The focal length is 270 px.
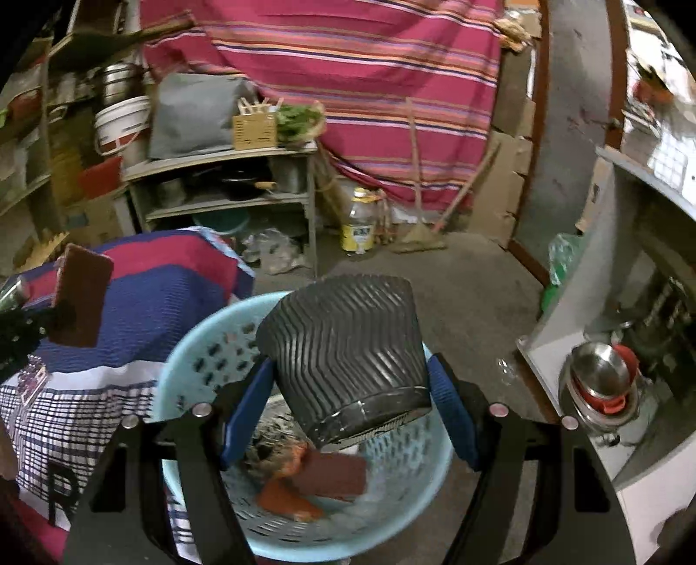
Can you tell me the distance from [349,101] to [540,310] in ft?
4.43

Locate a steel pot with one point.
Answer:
(600, 377)

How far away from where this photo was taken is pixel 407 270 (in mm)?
1229

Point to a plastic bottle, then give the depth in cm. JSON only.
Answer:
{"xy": [359, 221], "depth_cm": 118.9}

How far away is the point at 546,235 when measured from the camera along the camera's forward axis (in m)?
1.15

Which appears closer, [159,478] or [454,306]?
[159,478]

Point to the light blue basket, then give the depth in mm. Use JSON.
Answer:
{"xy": [209, 348], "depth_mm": 235}

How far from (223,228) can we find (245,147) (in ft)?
1.30

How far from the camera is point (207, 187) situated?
986 mm

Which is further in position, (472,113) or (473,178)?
(473,178)

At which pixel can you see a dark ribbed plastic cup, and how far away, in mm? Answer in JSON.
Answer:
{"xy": [344, 348], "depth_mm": 104}

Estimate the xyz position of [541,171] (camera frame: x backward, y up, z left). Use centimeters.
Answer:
(-106.7, 61.2, -103.2)

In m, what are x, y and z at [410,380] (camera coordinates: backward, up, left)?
(-0.096, -0.036, -0.023)

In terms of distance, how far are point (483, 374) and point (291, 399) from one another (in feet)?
2.85

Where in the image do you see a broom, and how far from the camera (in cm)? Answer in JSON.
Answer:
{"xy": [417, 235], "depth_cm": 138.2}

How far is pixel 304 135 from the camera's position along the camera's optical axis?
91.5 centimetres

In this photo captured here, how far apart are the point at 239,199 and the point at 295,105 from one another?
1.655ft

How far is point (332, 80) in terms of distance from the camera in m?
0.96

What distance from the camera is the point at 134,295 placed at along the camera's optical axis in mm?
272

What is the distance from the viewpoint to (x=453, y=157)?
1291 millimetres

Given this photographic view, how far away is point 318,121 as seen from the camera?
37.86 inches

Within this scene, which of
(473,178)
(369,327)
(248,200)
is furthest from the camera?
(473,178)
